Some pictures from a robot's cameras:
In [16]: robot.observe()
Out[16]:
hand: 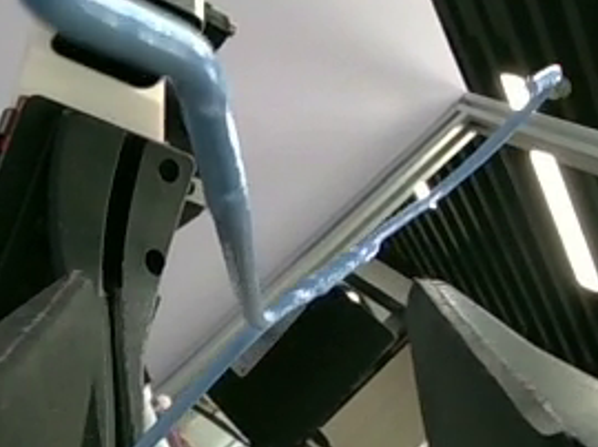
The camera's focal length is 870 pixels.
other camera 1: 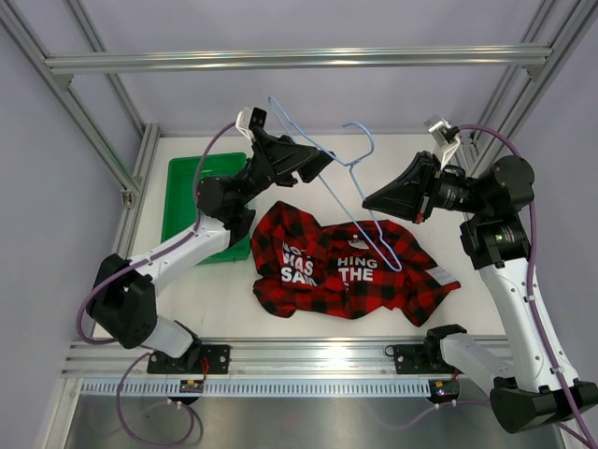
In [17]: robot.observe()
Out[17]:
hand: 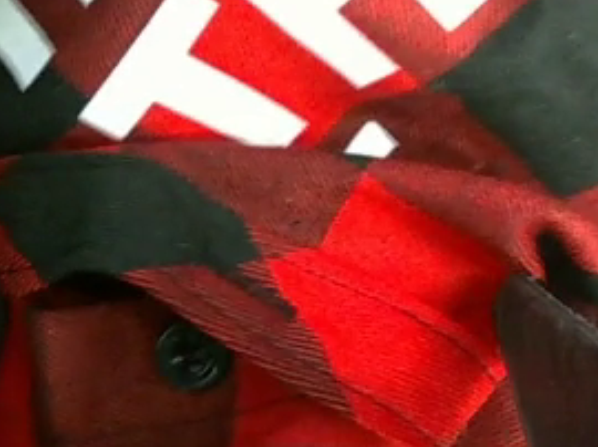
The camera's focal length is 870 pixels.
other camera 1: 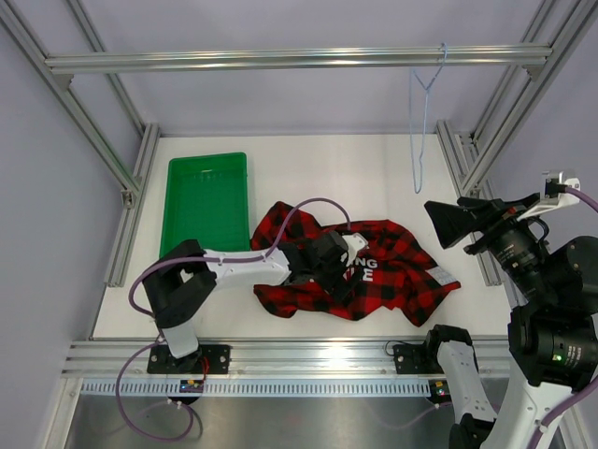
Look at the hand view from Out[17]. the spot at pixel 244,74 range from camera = 14.1 cm
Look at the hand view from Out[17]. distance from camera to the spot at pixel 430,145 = 14.9 cm
